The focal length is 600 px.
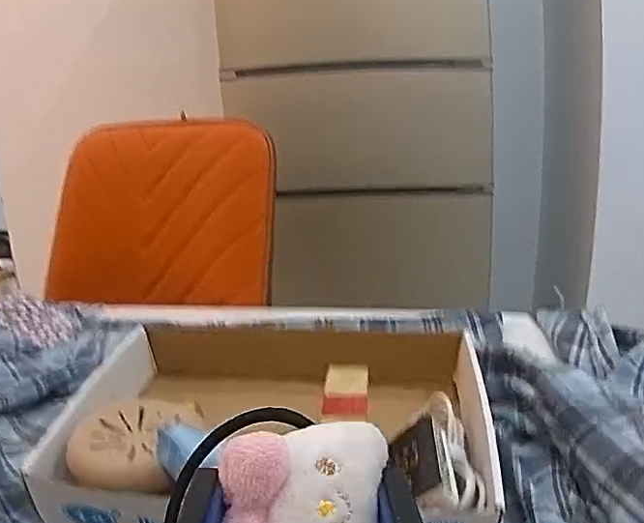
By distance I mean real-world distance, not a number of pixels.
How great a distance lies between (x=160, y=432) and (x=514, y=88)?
1.551 meters

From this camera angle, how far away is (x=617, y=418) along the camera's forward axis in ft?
1.029

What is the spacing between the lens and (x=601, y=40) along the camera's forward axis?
108.2 centimetres

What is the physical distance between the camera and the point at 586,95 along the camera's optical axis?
121.0cm

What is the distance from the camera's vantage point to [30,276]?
73.82 inches

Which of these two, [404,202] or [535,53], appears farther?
[535,53]

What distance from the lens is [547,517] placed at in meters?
0.267

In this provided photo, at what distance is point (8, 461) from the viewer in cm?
33.7

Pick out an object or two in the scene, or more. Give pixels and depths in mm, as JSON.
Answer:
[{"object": "orange chair", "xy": [163, 213], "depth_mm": 659}, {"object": "open cardboard box", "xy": [304, 356], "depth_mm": 424}, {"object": "blue plaid shirt", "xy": [621, 451], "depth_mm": 277}]

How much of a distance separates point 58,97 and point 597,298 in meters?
1.601

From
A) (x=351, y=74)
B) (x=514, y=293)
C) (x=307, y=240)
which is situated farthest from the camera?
(x=514, y=293)

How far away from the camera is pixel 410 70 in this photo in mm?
1077

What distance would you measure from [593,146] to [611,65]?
0.190 metres

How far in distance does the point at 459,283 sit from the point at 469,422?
2.878 ft

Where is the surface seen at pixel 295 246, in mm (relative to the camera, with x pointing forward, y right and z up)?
(1210, -54, 30)

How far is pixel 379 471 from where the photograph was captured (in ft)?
0.368

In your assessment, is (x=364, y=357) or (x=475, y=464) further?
(x=364, y=357)

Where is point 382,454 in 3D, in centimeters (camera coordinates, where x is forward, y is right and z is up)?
(11.5, 1.2, -3.9)
